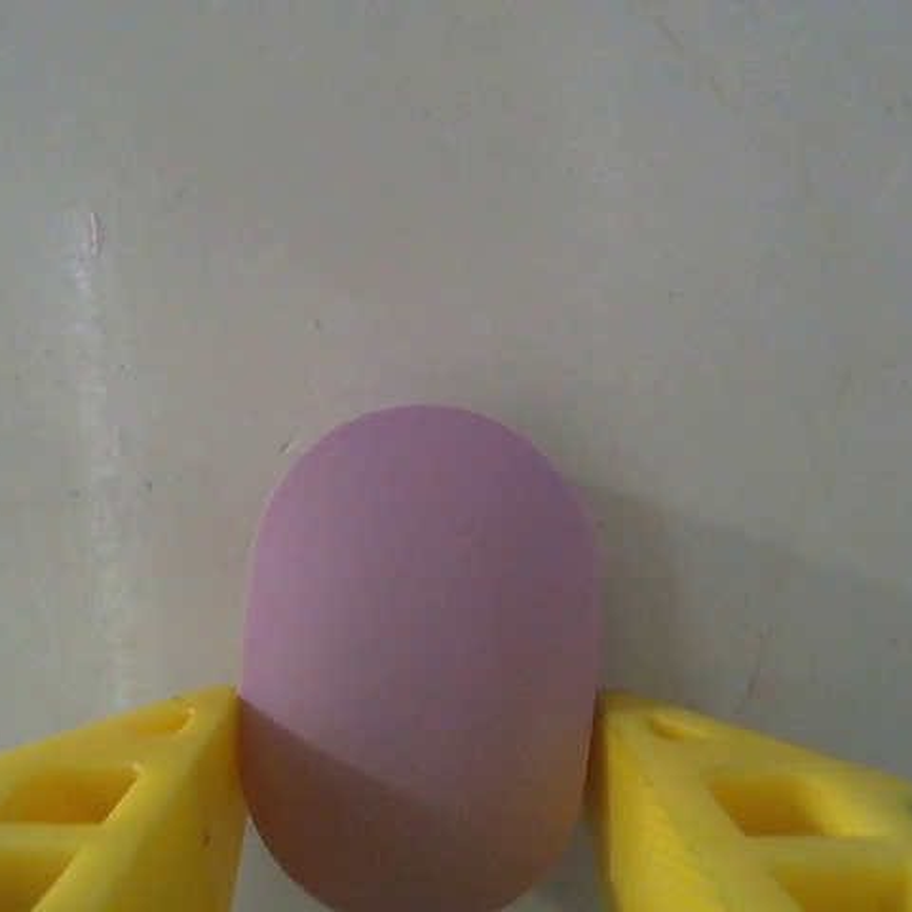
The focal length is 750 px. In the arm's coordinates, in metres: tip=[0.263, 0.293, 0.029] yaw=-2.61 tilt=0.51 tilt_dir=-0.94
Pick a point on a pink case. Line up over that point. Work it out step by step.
Pink case: pixel (420, 608)
Where the gripper would land: (417, 723)
Gap right in the image ≈ 0.000 m
Gap up in the image ≈ 0.016 m
Image right, in the arm's axes = (cos(yaw), sin(yaw)) = (cos(-2.61), sin(-2.61)) = (-0.862, -0.507)
Image up, in the arm's axes = (-sin(yaw), cos(yaw)) = (0.507, -0.862)
Move = gap right × image right + gap up × image up = 0.000 × (-0.862, -0.507) + 0.016 × (0.507, -0.862) = (0.008, -0.014) m
Goal = tip + move = (0.263, 0.293) + (0.008, -0.014) = (0.271, 0.279) m
Distance to move = √(0.008² + (-0.014)²) = 0.016 m
Lined up to begin with (within 0.02 m)? 0.016 < 0.02, so yes
